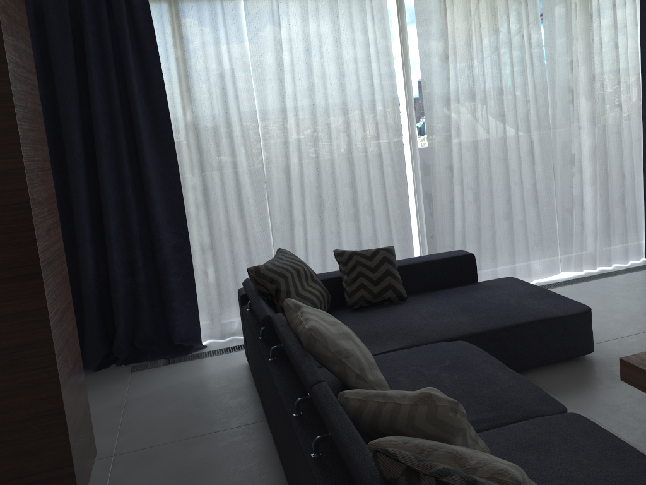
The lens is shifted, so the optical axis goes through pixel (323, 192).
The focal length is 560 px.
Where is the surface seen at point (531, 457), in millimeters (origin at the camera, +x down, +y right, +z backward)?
(857, 675, -1805)

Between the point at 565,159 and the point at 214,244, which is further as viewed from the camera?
the point at 565,159

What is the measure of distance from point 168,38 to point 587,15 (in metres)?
3.36

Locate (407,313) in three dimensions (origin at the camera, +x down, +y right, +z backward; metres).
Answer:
(0.70, 0.49, -3.23)

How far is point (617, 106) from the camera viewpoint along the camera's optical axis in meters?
4.73

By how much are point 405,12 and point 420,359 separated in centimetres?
288

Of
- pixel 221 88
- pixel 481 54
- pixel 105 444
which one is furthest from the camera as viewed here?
pixel 481 54

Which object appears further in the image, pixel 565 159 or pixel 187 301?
pixel 565 159

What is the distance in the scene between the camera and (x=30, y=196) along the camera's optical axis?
217 cm

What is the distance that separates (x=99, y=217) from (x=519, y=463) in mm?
3048

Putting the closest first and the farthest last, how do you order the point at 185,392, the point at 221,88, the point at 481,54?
the point at 185,392, the point at 221,88, the point at 481,54

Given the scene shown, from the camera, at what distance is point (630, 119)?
4.80m

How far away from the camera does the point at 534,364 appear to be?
304 cm

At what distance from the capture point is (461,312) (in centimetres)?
320

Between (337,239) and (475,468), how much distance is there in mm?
2970

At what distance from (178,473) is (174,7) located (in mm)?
2891

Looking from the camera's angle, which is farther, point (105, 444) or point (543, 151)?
point (543, 151)

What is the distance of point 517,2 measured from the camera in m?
4.42

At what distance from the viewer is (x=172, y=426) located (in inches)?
115

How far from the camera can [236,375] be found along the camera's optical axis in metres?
3.47

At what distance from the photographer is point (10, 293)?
217 centimetres

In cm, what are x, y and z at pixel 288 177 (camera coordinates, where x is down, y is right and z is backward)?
(-11, -25, -408)

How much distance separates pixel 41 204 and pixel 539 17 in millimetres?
3949
